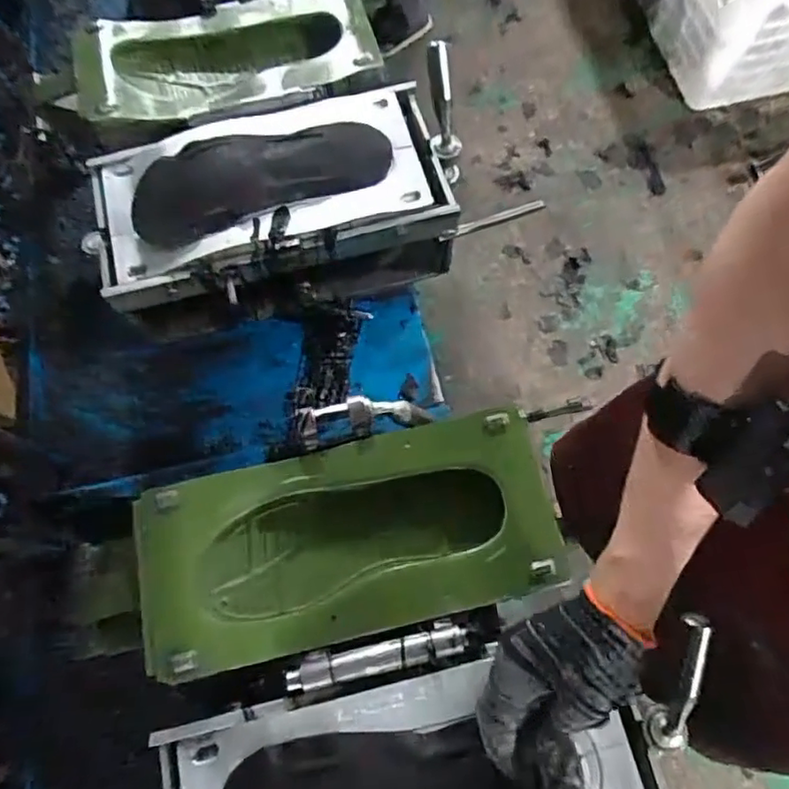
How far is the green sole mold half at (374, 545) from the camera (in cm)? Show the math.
Opposite edges: (138, 595), (548, 490)
Physical size ≈ 38.0 cm
Apparent size = √((548 - 138)² + (595 - 490)²) = 423 px
Focal length ≈ 620 px
Distance = focal length · physical size / apparent size = 620 · 38.0 / 423 = 55.7 cm
